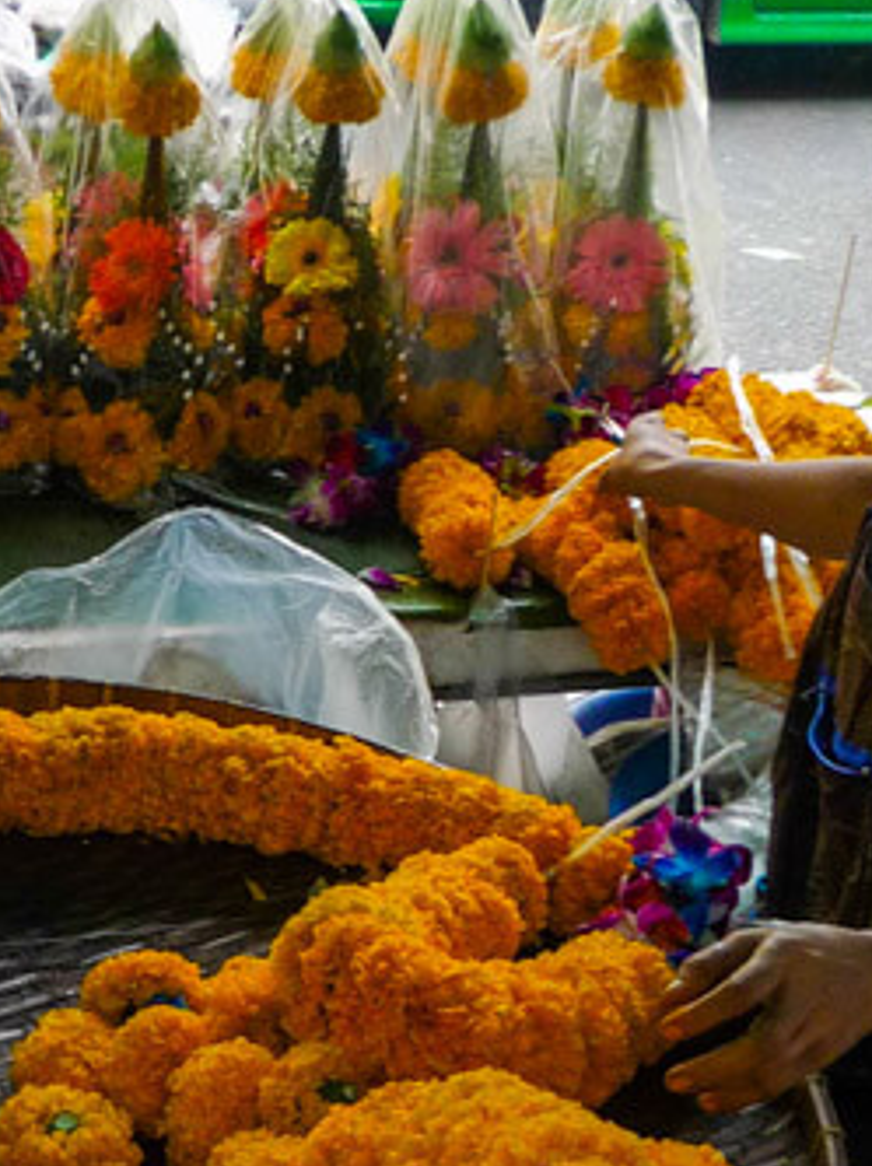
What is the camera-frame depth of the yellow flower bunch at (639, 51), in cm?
285.2
